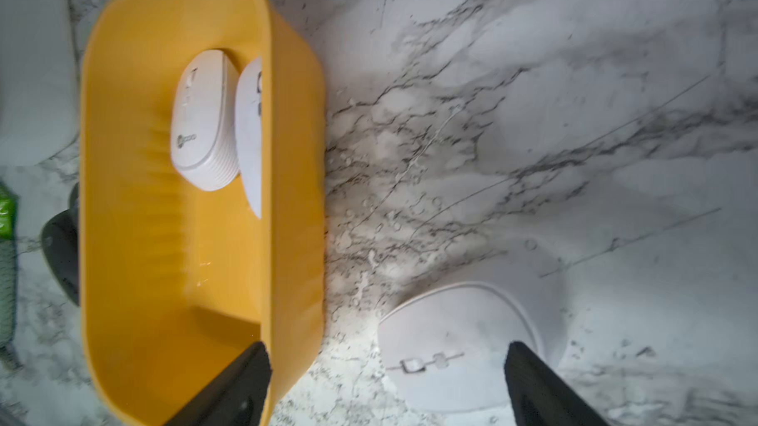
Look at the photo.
If a tool sits on the left side of the white mouse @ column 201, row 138 in the camera's view and pushes it sideways, will the white mouse move away from the gripper?
no
If this photo were rotated 180 degrees, would the white mouse end up right of centre?
yes
Starting at the middle of the photo, does the path to the yellow bin @ column 201, row 278 head towards or away from the right border?
away from
